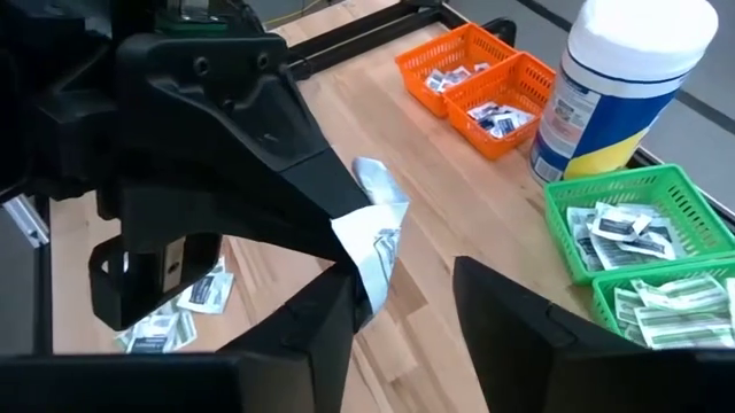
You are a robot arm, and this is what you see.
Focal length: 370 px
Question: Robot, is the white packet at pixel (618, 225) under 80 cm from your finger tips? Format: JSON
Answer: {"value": true}

